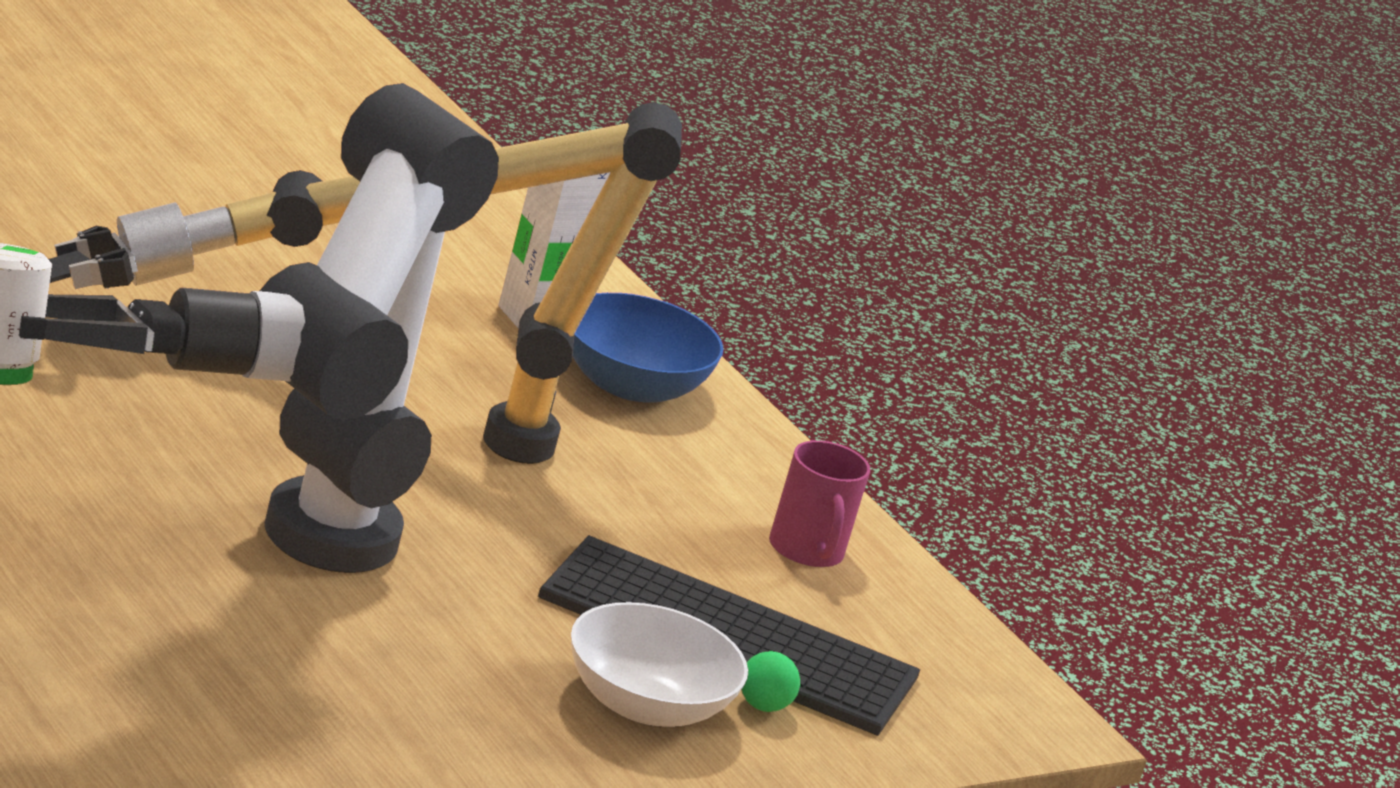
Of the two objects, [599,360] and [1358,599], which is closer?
[599,360]

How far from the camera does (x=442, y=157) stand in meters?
3.727

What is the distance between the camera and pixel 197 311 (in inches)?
139.82

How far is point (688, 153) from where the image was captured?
7.262m

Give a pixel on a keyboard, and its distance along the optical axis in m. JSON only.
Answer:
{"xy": [752, 626], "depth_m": 3.994}

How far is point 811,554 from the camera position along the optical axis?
4157 mm

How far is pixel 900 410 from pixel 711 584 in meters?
2.550

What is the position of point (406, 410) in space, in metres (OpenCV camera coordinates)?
(-0.278, 0.016, 3.896)

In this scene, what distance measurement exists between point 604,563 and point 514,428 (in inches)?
8.97

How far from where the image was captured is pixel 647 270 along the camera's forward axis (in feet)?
22.319

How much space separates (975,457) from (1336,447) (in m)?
0.721

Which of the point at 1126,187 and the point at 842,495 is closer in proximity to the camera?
the point at 842,495

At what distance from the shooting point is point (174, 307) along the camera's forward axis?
3583 mm

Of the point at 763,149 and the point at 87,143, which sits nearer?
the point at 87,143

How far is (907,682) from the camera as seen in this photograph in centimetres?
397.9

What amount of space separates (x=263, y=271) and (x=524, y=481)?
1.489 feet

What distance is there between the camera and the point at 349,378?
141.37 inches

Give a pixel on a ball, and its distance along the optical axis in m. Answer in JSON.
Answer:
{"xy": [771, 682], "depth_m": 3.859}

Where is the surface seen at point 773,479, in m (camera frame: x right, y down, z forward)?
(0.077, 0.090, 4.308)
